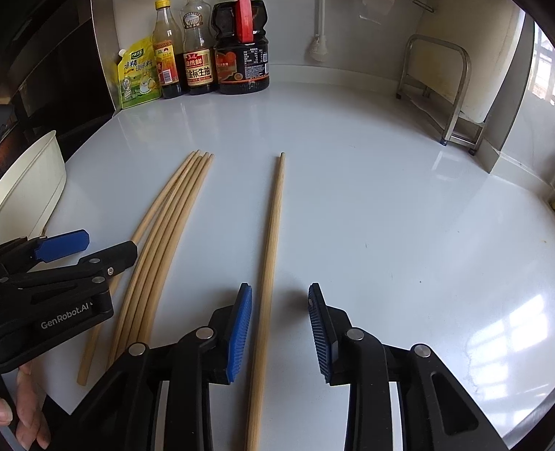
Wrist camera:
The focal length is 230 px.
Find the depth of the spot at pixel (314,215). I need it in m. 0.17 meters
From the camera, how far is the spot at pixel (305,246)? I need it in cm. 15 centimeters
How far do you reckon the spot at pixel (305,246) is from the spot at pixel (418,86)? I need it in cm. 49 centimeters
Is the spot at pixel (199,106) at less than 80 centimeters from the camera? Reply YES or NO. YES
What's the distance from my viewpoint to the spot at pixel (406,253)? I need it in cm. 14 centimeters
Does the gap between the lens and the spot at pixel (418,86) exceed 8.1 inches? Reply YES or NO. YES
